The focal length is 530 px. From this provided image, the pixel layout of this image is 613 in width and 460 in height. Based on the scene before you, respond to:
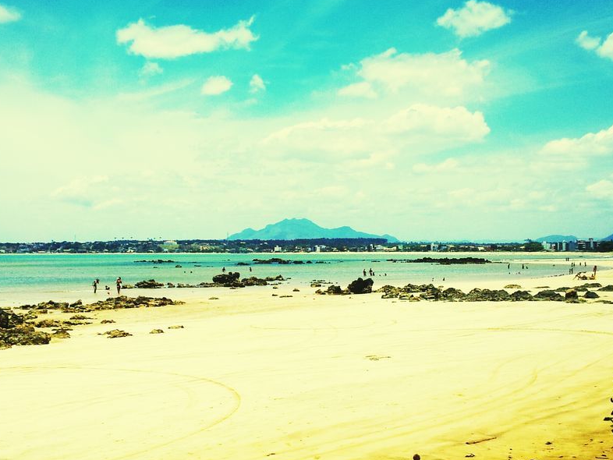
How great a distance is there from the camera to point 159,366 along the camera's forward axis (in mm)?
14698

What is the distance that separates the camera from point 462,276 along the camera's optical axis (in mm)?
69559

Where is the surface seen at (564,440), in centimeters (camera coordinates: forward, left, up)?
(818, -392, -322)

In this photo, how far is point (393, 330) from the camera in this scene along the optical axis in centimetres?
2165

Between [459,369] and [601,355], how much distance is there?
4499mm

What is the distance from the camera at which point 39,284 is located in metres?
59.4

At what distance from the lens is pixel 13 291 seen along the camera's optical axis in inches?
1919

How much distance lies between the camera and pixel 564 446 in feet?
25.9

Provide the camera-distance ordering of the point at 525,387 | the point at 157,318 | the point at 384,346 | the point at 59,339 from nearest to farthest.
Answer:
the point at 525,387
the point at 384,346
the point at 59,339
the point at 157,318

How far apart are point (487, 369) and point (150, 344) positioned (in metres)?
11.6

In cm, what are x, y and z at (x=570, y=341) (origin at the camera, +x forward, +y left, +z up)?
(1729, -846, -362)

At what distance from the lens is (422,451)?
25.7 ft

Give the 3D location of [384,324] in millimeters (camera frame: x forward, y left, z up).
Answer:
(23652, -3464, -4250)

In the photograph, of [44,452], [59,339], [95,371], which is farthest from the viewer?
[59,339]

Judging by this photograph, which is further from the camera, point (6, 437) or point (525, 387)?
point (525, 387)

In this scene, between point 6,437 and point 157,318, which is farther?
point 157,318

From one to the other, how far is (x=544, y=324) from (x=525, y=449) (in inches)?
599

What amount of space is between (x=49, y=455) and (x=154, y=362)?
7480 mm

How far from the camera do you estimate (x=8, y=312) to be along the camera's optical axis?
92.4 ft

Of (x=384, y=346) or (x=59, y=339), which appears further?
(x=59, y=339)

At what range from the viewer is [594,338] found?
58.4 ft

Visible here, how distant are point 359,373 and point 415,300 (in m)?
23.1

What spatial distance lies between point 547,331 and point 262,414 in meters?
13.8
